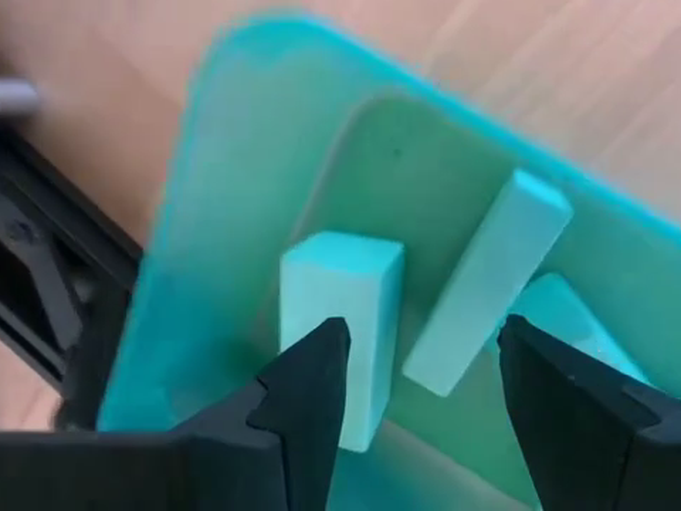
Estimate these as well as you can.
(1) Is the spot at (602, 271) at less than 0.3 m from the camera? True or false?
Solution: True.
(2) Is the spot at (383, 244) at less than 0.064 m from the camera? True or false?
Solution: False.
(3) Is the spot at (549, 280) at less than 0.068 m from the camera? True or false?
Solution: False.
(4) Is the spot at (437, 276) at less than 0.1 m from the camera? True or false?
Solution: False.
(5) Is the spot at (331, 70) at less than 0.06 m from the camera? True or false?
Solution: False.
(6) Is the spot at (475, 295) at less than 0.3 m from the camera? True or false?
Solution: True.
